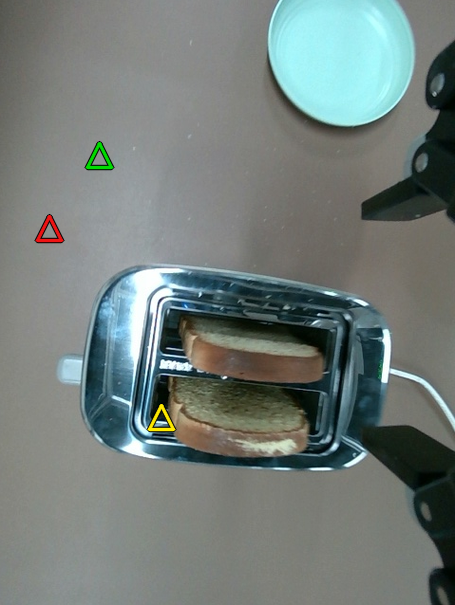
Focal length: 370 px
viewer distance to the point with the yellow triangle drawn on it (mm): 287
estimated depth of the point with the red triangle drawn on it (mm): 445
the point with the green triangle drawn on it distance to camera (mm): 451
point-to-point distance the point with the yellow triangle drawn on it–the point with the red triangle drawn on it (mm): 290
